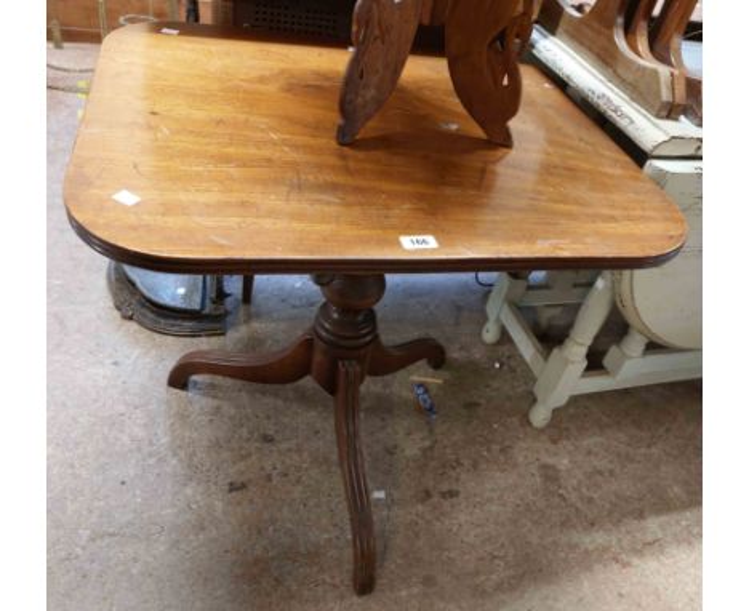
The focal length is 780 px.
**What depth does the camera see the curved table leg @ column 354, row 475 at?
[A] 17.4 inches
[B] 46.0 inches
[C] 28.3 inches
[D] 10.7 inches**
B

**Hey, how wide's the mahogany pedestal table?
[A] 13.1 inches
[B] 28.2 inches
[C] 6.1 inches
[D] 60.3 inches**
B

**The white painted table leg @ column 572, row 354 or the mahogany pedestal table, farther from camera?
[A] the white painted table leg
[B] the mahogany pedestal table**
A

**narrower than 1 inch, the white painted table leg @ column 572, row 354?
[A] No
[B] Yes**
A

